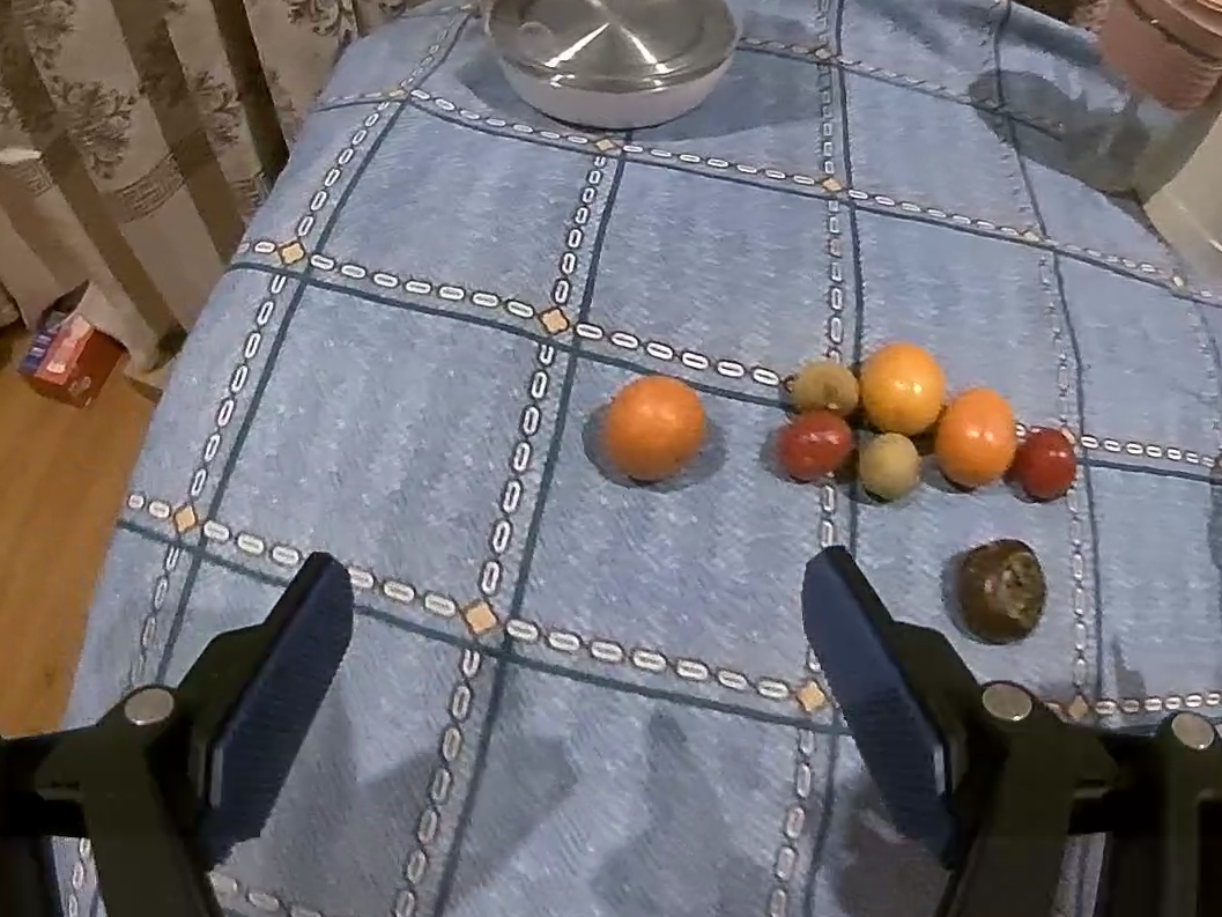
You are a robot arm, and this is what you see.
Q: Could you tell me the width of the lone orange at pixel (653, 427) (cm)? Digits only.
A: 4.3
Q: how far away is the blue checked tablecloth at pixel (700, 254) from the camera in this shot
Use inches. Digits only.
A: 13.1
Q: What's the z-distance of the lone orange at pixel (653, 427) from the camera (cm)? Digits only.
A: 25.8
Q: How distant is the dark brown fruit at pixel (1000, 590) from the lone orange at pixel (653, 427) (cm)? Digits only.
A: 15.3
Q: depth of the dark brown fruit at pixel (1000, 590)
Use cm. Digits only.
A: 23.1
